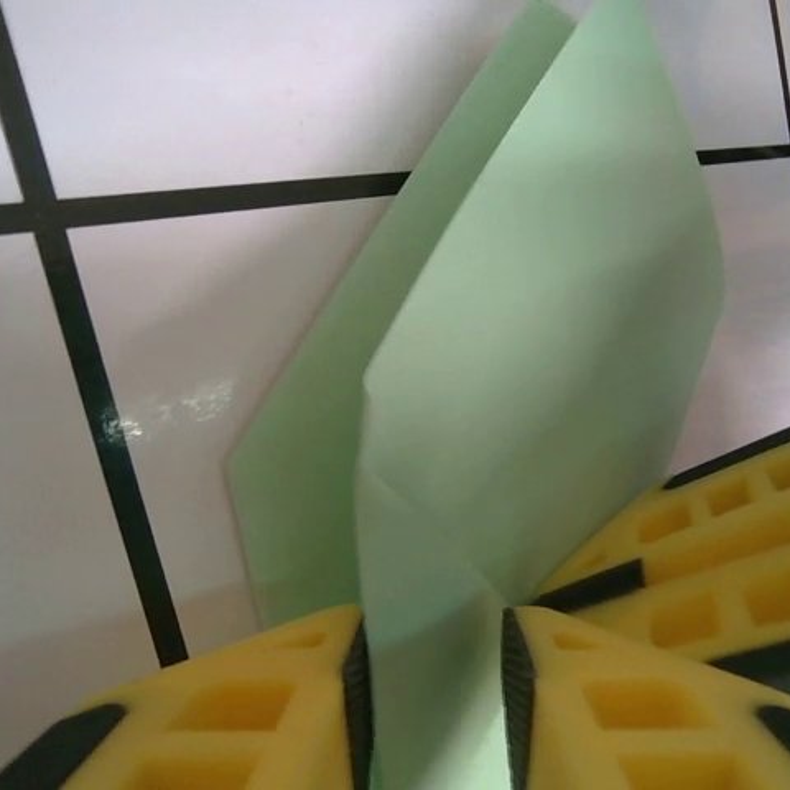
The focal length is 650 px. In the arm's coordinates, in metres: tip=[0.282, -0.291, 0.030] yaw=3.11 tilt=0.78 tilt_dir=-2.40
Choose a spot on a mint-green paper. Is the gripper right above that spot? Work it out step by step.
Mint-green paper: at (293, 461)
Going straight down, the gripper lands at: (367, 604)
Offset right in the image ≈ -0.014 m
Offset up in the image ≈ 0.025 m
Image right, in the arm's axes = (cos(yaw), sin(yaw)) = (cos(3.11), sin(3.11)) = (-1.000, 0.032)
Image up, in the arm's axes = (-sin(yaw), cos(yaw)) = (-0.032, -1.000)
Move = offset right · image right + offset up · image up = -0.014 · (-1.000, 0.032) + 0.025 · (-0.032, -1.000) = (0.013, -0.025) m
Goal = tip + move = (0.282, -0.291) + (0.013, -0.025) = (0.295, -0.316) m
Length of the move = √(0.013² + (-0.025)²) = 0.028 m
Lined up (within 0.02 m)? 0.028 ≥ 0.02, so no
